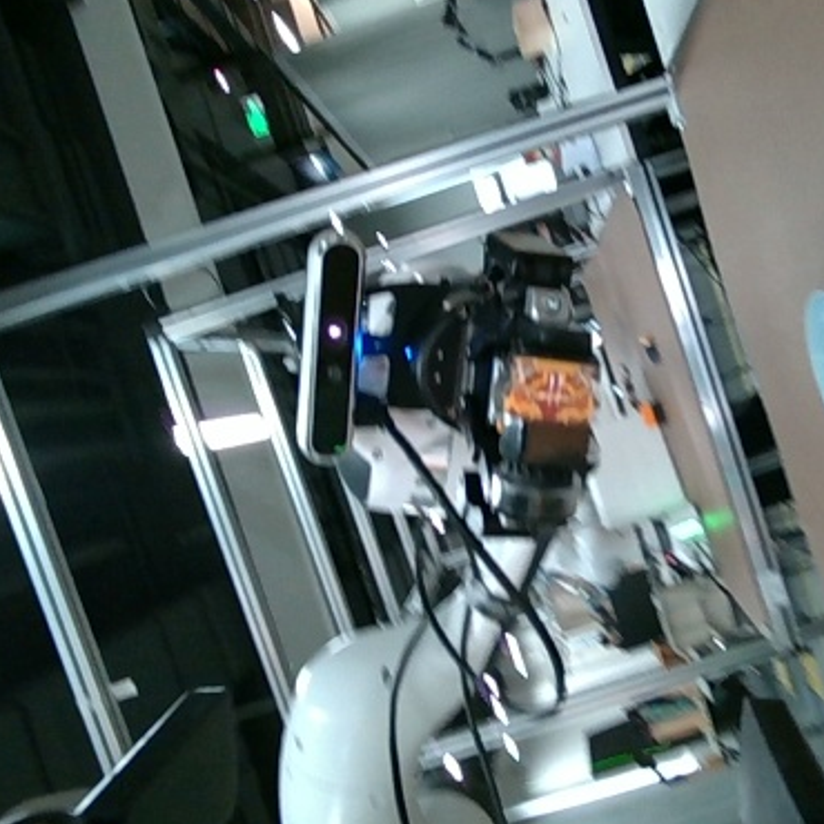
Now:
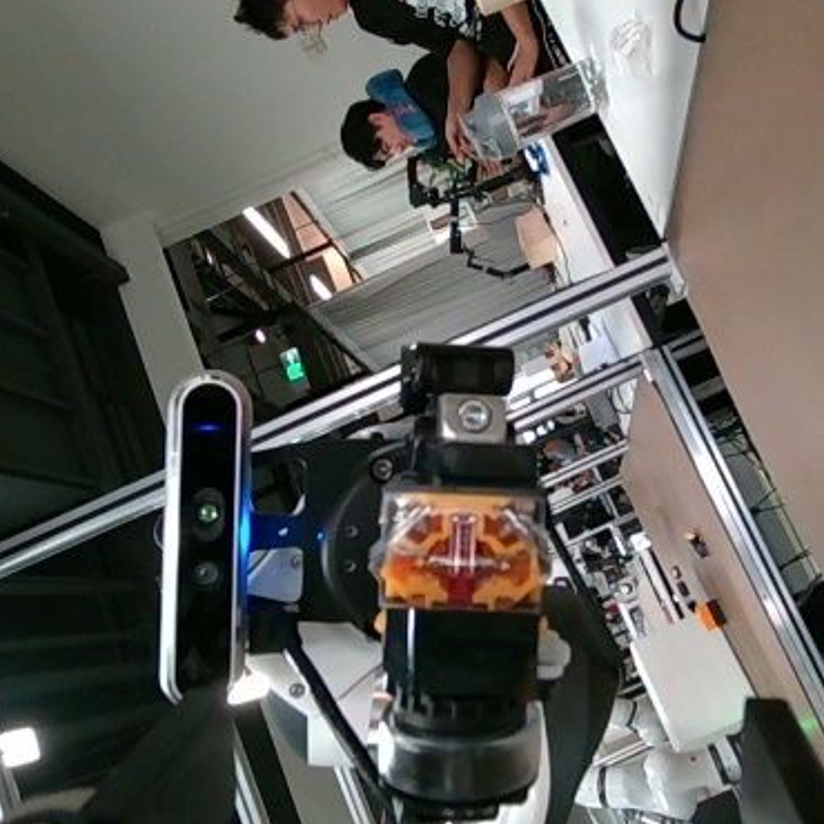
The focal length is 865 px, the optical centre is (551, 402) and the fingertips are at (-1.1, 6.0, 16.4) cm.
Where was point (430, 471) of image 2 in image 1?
[527, 339]
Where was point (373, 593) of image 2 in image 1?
[456, 393]
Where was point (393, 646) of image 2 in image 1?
[509, 438]
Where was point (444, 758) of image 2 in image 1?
[529, 499]
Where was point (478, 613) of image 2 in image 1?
[558, 426]
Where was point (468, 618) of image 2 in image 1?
[552, 427]
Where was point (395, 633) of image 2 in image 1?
[511, 431]
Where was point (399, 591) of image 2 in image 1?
[516, 409]
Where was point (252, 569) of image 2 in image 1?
[359, 370]
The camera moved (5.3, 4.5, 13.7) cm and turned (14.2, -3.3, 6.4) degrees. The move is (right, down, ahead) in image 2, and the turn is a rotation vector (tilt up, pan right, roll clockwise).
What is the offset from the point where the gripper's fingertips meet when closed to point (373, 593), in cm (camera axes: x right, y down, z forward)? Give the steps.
Same point in image 1: (456, 393)
Lens distortion: small
Corrected for the turn = (456, 393) rotated by (-14.2, 3.3, -6.4) degrees = (516, 619)
Disparity in x = 516 − 373 = 143 px
Pixels from centre = 516 − 551 = -35 px
Depth = (focal length × move right − pixels from centre × move ahead) ÷ disparity = (865 × 5.3 − (-35) × 13.7) ÷ 143 = (4584.5 − (-479.5)) ÷ 143 = 5064 ÷ 143 = 35.4 cm
Right of the camera = (x − centre x) × depth ÷ focal length = (373 − 551) × 35.4 ÷ 865 = -7.3 cm
Down from the camera = (y − centre y) × depth ÷ focal length = (593 − 402) × 35.4 ÷ 865 = 7.8 cm
Offset = (right, down, depth) − fingertips = (-7.3, 7.8, 35.4) − (-1.1, 6.0, 16.4) = (-6.2, 1.8, 19.0) cm
Would closing now pinch that exact spot? no
